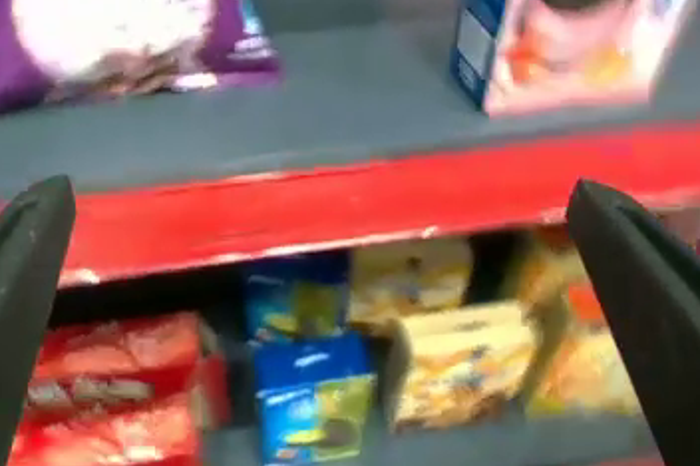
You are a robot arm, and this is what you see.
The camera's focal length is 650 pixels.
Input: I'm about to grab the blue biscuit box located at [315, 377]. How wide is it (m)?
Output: approximately 0.104 m
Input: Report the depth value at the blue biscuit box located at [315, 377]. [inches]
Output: approximately 22.3 in
